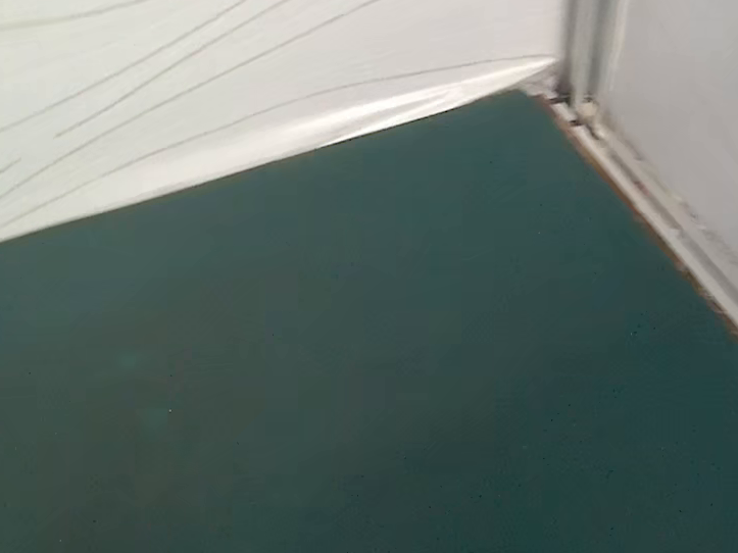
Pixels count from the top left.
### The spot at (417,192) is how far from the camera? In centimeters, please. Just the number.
45.2

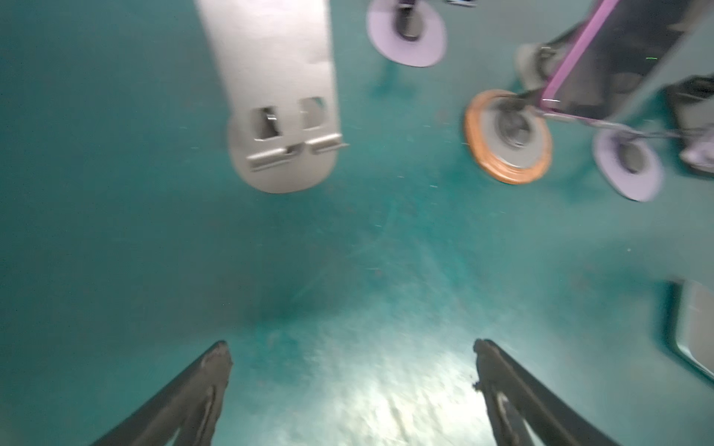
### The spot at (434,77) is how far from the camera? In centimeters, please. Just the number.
25.0

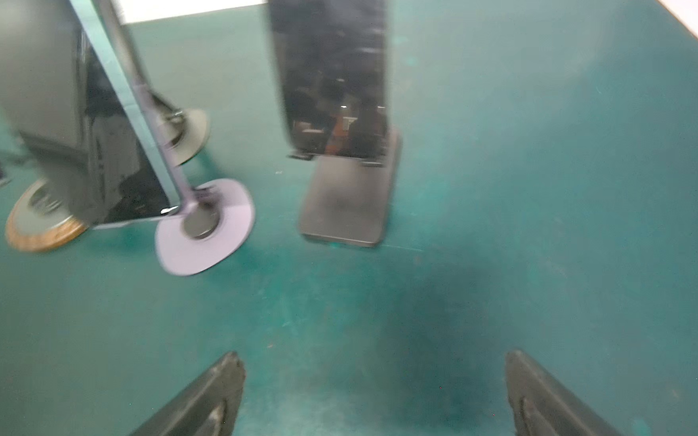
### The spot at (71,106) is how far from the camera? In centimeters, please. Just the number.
15.9

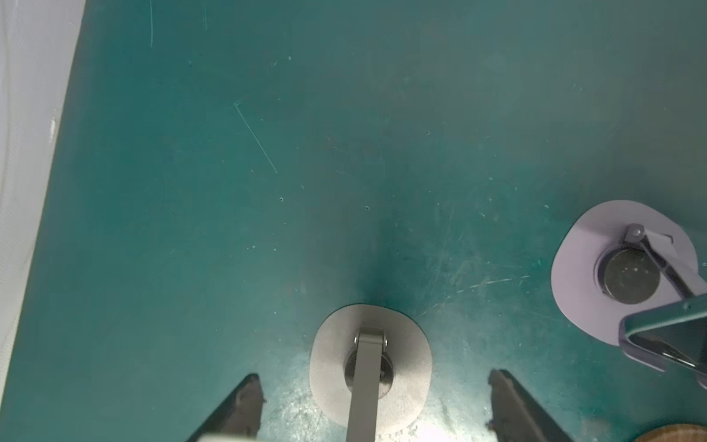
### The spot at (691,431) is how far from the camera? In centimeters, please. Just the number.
17.0

